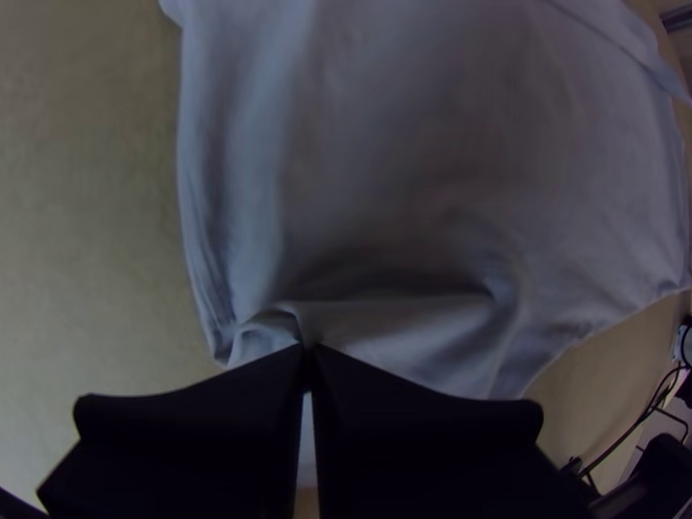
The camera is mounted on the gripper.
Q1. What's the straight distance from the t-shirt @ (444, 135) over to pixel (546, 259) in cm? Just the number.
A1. 9.6

